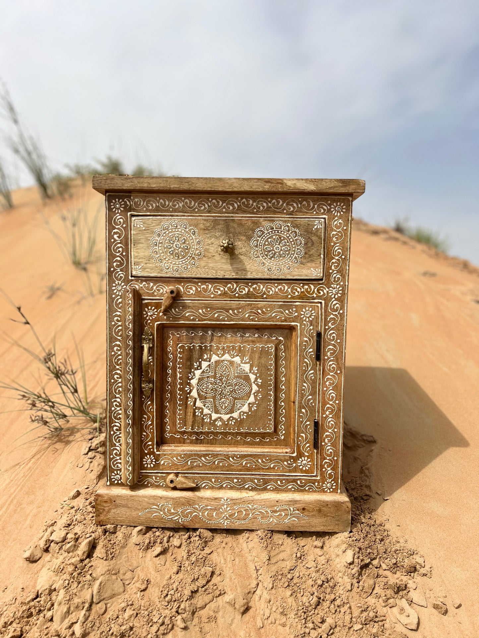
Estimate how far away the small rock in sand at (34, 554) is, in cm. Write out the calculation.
Edges: (25, 560), (41, 548)
True span ≈ 3.3 cm
Span in the image = √((41 − 25)² + (560 − 548)²) = 20 px
Focal length ≈ 450 px
Depth = focal length × true span / span in the image = 450 × 3.3 / 20 = 74.2 cm
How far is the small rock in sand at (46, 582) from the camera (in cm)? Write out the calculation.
Edges: (54, 572), (39, 593)
True span ≈ 4.2 cm
Span in the image = √((54 − 39)² + (593 − 572)²) = 26 px
Depth = focal length × true span / span in the image = 450 × 4.2 / 26 = 72.7 cm
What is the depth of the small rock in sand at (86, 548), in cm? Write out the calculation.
Edges: (92, 537), (80, 559)
True span ≈ 4.4 cm
Span in the image = √((92 − 80)² + (559 − 537)²) = 25 px
Depth = focal length × true span / span in the image = 450 × 4.4 / 25 = 79.2 cm
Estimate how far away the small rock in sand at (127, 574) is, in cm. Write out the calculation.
Edges: (119, 571), (133, 579)
True span ≈ 2.7 cm
Span in the image = √((133 − 119)² + (579 − 571)²) = 16 px
Depth = focal length × true span / span in the image = 450 × 2.7 / 16 = 75.9 cm
